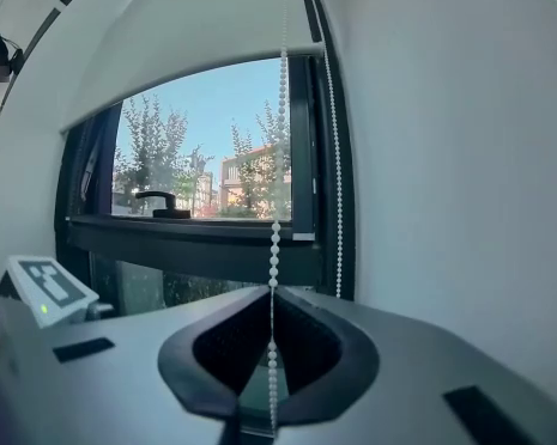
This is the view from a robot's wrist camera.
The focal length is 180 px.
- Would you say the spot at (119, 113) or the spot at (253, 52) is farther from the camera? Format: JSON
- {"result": "spot at (119, 113)"}
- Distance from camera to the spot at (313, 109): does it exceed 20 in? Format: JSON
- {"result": false}
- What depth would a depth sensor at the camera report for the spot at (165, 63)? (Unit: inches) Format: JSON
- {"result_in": 8.7}
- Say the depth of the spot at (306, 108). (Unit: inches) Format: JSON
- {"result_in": 10.1}
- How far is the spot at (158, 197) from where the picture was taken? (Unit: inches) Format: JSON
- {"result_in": 16.1}
